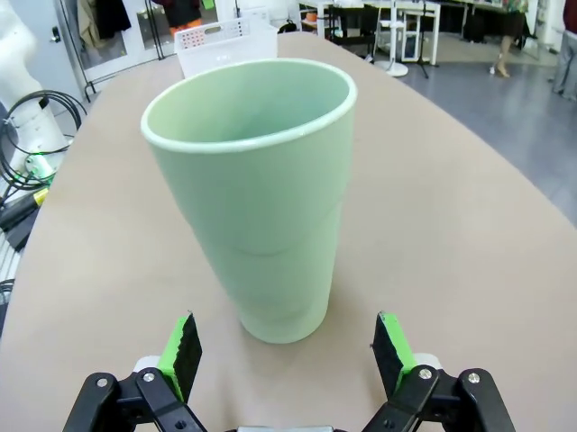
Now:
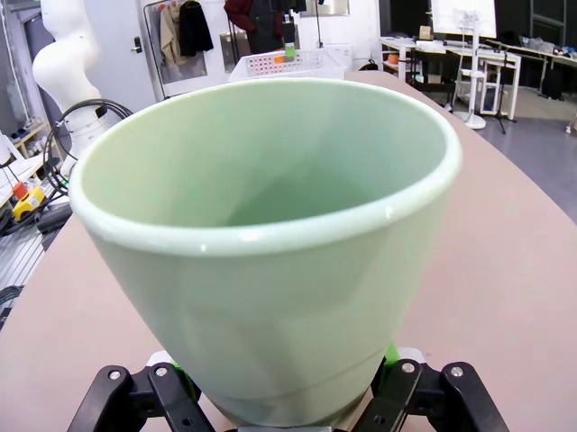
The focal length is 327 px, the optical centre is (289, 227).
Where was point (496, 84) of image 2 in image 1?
[416, 32]
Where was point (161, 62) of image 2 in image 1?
[81, 48]
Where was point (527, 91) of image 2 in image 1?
[449, 36]
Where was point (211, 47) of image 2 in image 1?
[129, 26]
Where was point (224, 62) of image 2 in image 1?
[143, 39]
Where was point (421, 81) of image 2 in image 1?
[340, 35]
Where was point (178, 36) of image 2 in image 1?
[95, 20]
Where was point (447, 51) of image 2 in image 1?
[365, 5]
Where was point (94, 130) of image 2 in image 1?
[40, 122]
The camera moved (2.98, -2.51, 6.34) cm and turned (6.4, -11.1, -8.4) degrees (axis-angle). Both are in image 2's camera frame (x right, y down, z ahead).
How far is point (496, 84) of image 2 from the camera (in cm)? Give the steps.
In image 1: (416, 32)
Lens distortion: too large to triangulate
Estimated depth ≈ 249.2 cm
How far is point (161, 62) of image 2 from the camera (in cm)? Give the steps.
In image 1: (81, 48)
Lens distortion: too large to triangulate
Estimated depth ≈ 338.9 cm
